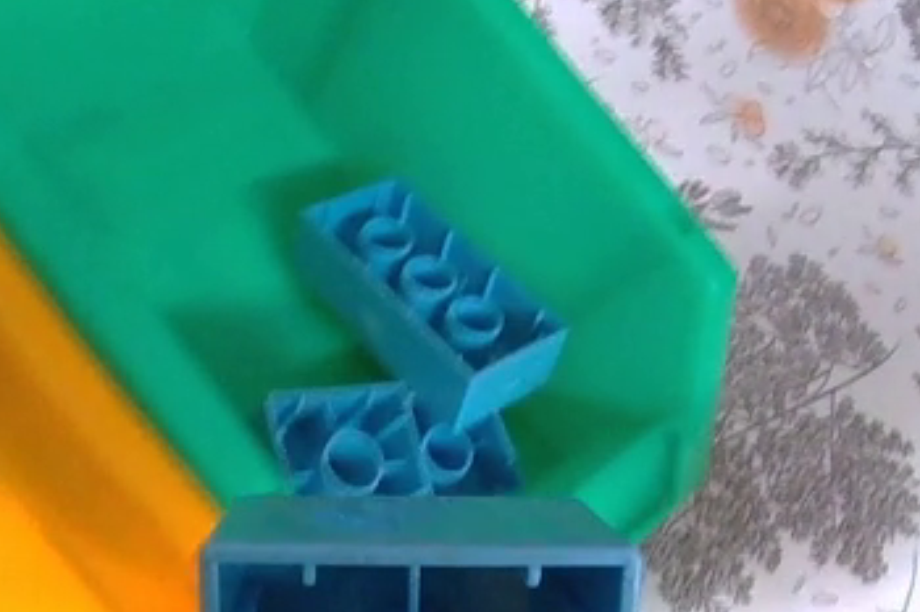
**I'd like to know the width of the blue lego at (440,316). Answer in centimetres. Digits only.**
3.5

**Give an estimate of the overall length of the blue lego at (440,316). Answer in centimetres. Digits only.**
6.9

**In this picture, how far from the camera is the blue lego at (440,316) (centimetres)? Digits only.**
24.3

